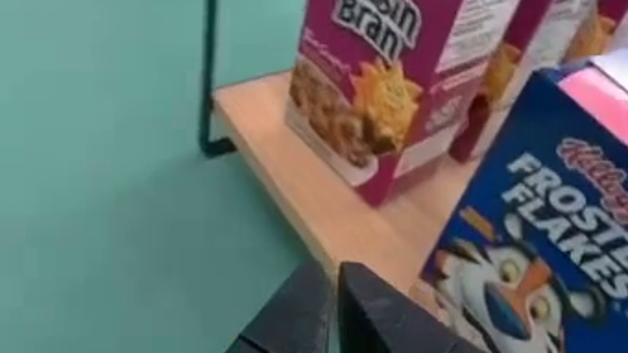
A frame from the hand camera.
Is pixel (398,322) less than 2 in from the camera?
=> No.
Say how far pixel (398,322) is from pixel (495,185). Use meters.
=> 0.115 m.
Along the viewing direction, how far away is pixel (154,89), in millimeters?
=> 376 mm.
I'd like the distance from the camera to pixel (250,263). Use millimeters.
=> 301 mm.
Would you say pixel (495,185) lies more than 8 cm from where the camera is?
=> Yes.
